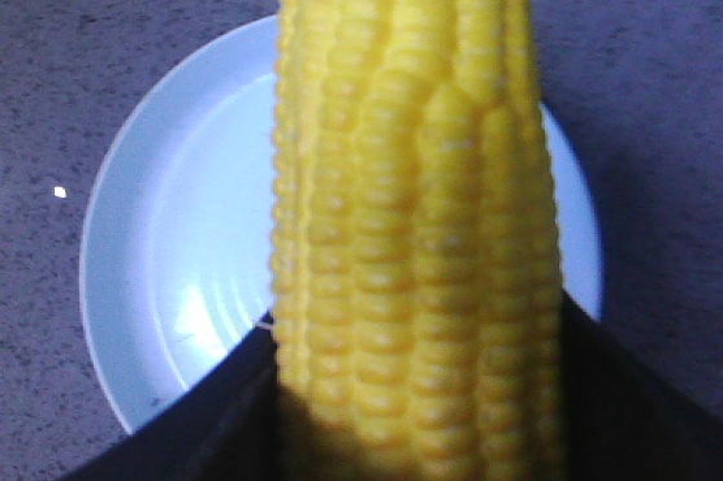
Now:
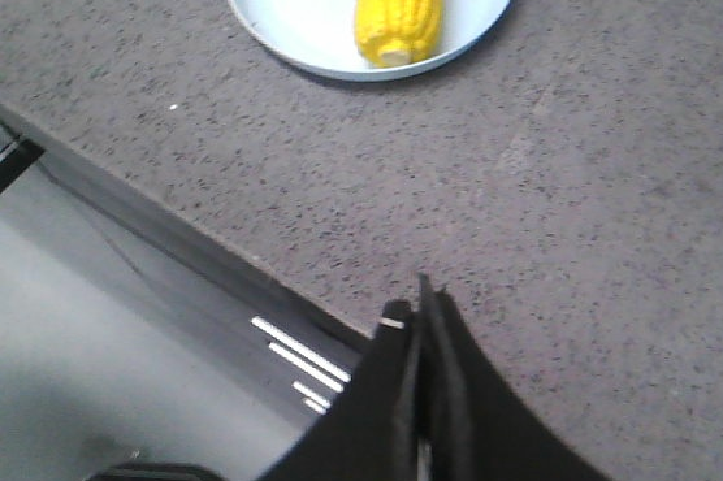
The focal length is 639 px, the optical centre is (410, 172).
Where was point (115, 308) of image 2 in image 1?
hidden
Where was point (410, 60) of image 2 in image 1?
out of view
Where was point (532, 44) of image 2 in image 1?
hidden
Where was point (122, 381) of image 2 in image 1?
hidden
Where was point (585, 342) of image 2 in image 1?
out of view
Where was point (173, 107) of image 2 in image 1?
out of view
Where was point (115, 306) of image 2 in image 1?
hidden
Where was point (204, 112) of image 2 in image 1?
out of view
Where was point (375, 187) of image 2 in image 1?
out of view
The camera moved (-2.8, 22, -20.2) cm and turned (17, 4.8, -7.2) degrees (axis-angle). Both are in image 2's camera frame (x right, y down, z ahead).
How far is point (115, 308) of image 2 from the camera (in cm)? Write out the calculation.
Match in image 1: hidden, so can't triangulate
Depth by eye ≈ 125.6 cm
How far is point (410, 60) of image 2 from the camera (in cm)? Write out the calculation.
Match in image 1: out of view, so can't triangulate
Depth by eye ≈ 36.4 cm
